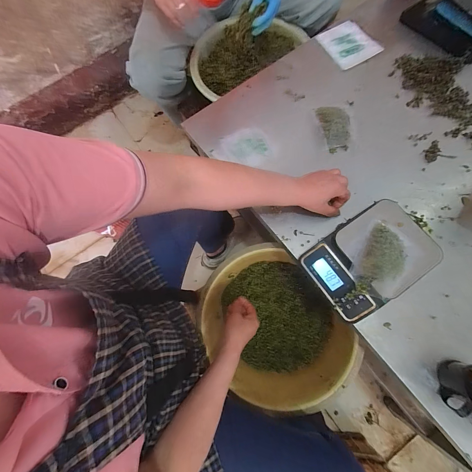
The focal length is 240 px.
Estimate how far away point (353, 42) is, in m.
0.618
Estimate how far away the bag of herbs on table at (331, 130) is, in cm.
54.5
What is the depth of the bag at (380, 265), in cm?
39.9
